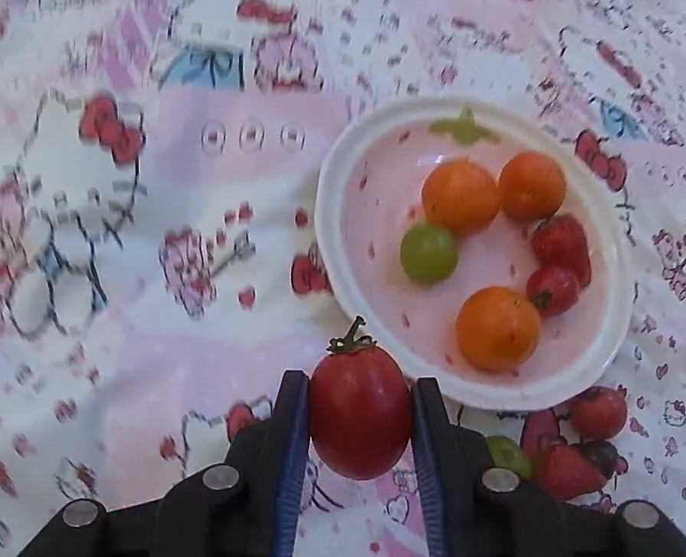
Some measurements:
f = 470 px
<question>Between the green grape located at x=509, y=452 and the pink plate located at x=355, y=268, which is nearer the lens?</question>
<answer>the green grape</answer>
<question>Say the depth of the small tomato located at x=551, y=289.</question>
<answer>24.4 centimetres</answer>
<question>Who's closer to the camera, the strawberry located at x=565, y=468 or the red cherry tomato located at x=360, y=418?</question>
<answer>the red cherry tomato</answer>
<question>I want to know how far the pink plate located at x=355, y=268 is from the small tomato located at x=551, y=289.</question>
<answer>11.0 centimetres</answer>
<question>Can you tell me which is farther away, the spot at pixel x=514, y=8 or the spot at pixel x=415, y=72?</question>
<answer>the spot at pixel x=514, y=8</answer>
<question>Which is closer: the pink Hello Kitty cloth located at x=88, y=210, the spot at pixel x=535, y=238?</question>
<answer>the pink Hello Kitty cloth located at x=88, y=210</answer>
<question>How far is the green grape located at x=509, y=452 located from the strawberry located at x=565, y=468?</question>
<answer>3.1 centimetres</answer>
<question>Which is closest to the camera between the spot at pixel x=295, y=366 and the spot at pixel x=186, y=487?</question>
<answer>the spot at pixel x=186, y=487</answer>
